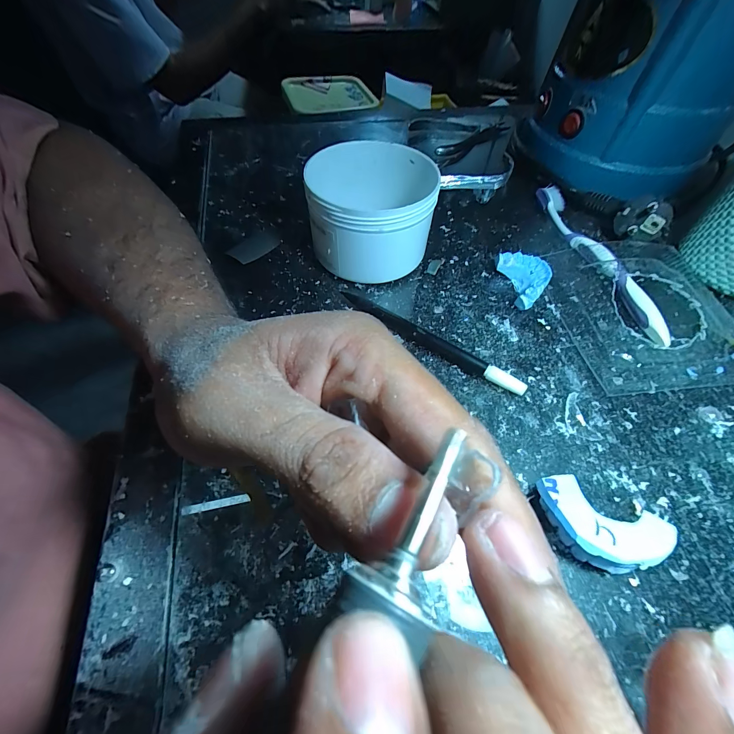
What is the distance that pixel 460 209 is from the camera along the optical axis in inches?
12.21

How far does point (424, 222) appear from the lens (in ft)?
0.735

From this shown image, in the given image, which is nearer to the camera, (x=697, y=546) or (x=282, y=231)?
(x=697, y=546)

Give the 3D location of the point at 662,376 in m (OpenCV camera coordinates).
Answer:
(0.189, 0.006, 0.211)

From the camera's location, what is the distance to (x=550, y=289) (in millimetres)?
252

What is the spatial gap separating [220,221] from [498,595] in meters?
0.323

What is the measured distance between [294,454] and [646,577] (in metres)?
0.184

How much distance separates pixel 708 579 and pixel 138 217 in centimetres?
34.3

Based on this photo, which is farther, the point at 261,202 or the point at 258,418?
the point at 261,202

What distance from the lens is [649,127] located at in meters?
0.272

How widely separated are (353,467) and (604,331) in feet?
0.764

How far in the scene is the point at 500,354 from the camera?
221 mm

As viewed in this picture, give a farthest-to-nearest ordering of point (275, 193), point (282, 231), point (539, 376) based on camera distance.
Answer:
point (275, 193) > point (282, 231) > point (539, 376)

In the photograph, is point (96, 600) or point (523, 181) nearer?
point (96, 600)

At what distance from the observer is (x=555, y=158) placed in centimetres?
31.9

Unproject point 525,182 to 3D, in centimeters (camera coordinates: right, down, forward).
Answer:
(16.6, -19.3, 34.7)

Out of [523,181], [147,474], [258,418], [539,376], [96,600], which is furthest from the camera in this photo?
[523,181]

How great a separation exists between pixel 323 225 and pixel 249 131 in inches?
10.42

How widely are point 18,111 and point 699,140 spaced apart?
494mm

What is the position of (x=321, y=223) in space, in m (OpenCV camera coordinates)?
(-0.031, -0.095, 0.221)

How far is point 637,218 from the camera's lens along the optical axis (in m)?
0.271

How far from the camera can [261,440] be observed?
77mm

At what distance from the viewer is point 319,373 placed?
0.096m
